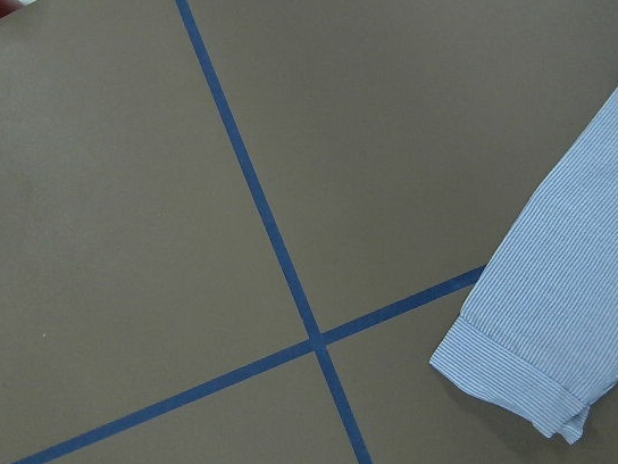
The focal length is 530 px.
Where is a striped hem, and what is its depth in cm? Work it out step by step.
Location: (474, 362)
Edges: (500, 405), (528, 363)
Apparent span = √((528 - 500)² + (405 - 363)²) = 50 px
Real span ≈ 3.7 cm
Depth = focal length × real span / apparent span = 530 × 3.7 / 50 = 39.2 cm
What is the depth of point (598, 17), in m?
0.437
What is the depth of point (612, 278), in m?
0.399
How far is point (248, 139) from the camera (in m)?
0.462
